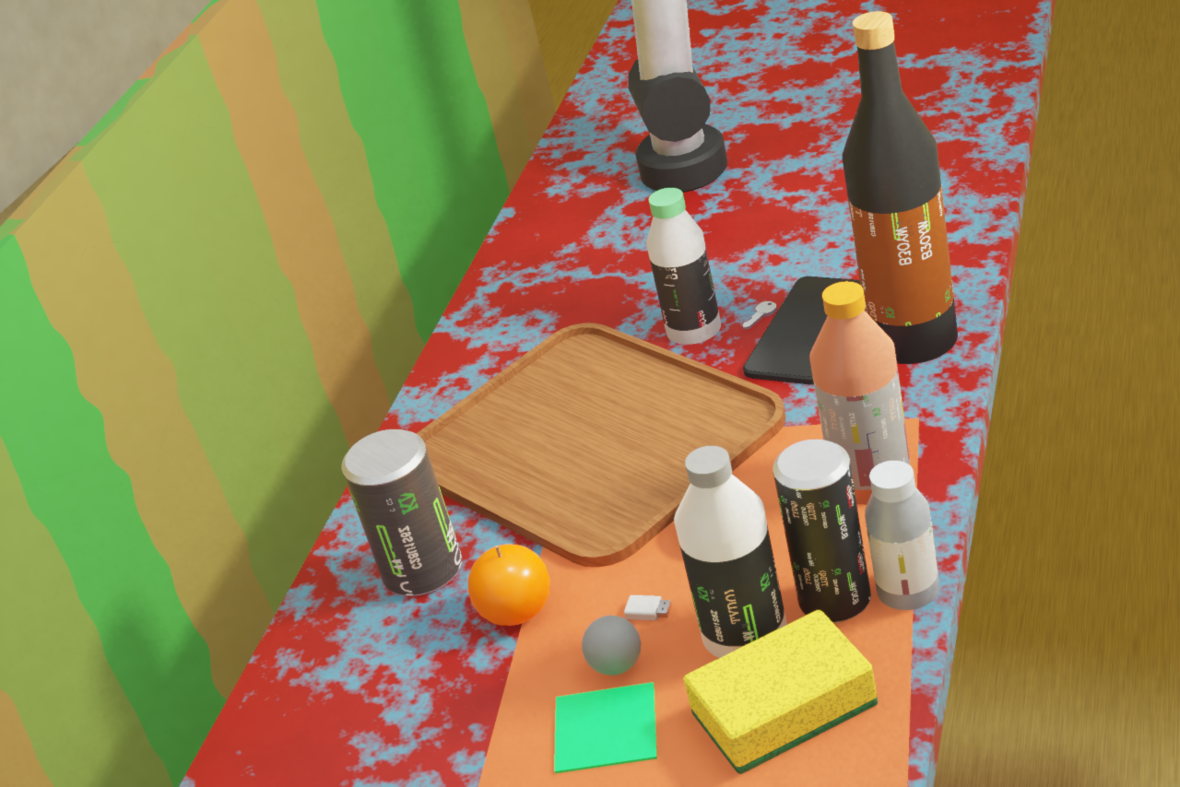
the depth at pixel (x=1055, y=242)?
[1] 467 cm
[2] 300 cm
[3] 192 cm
2
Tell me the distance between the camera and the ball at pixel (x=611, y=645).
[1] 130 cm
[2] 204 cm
1
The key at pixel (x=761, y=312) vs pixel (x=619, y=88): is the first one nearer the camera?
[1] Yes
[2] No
1
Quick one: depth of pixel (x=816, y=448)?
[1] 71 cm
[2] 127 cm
2
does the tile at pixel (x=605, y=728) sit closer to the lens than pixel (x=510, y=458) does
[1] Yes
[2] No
1
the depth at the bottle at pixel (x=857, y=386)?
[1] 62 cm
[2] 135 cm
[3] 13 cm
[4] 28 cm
2
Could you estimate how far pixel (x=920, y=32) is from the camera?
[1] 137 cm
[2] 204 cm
2
